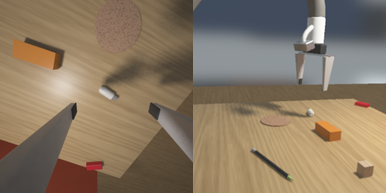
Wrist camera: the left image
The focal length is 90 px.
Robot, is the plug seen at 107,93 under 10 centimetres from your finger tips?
Yep
